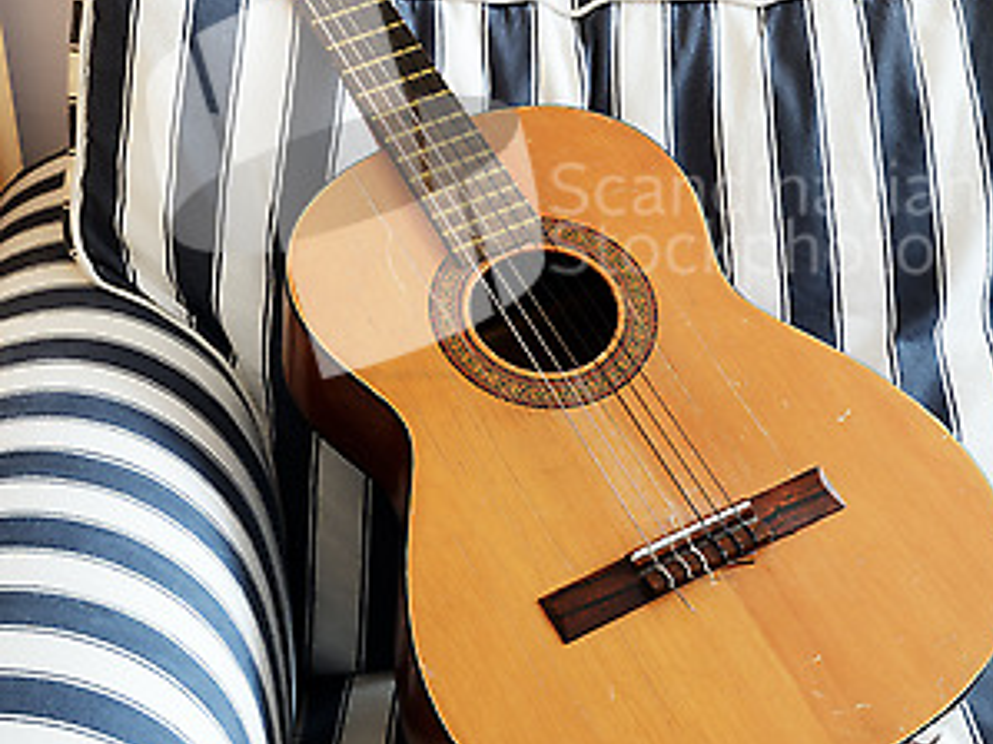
> The guitar bridge located at (689,553) is how far from the classical guitar located at (596,443)?
Roughly 11 centimeters.
> How long is the guitar bridge from one end to the other?
Looks like 20 centimeters.
> Kindly provide the distance between the guitar string located at (523,310) and the guitar fretboard located at (366,38).
Just about 23 centimeters.
